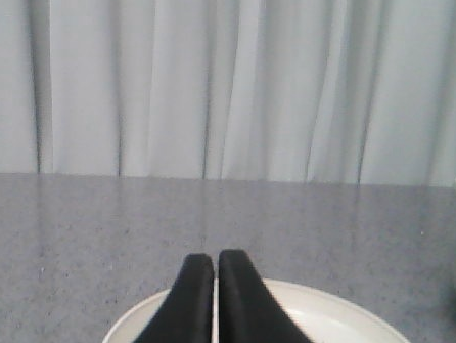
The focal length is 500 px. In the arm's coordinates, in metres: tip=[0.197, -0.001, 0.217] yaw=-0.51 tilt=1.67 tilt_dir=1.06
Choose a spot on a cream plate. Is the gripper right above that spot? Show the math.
Cream plate: pixel (355, 338)
Where the gripper would land: below the image
Offset right in the image ≈ 0.107 m
Offset up in the image ≈ 0.189 m
Image right, in the arm's axes = (cos(yaw), sin(yaw)) = (cos(-0.51), sin(-0.51)) = (0.873, -0.488)
Image up, in the arm's axes = (-sin(yaw), cos(yaw)) = (0.488, 0.873)
Move = offset right · image right + offset up · image up = 0.107 · (0.873, -0.488) + 0.189 · (0.488, 0.873) = (0.186, 0.113) m
New position = tip + move = (0.197, -0.001) + (0.186, 0.113) = (0.383, 0.112) m
Distance to move = √(0.186² + 0.113²) = 0.218 m
Lined up (within 0.02 m)? 0.218 ≥ 0.02, so no
